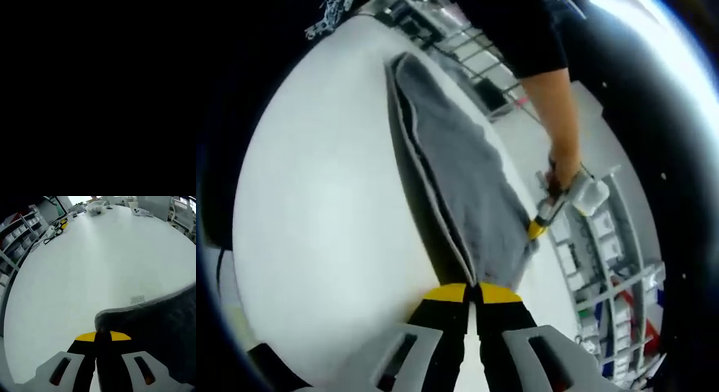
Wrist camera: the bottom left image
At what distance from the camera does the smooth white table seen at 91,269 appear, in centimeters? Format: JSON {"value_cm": 20}
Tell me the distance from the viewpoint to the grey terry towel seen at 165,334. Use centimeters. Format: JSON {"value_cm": 9}
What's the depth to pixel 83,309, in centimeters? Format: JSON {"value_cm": 16}
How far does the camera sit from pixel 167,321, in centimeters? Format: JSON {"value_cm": 10}
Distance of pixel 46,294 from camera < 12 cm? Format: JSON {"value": false}
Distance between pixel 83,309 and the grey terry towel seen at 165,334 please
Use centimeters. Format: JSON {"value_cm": 15}
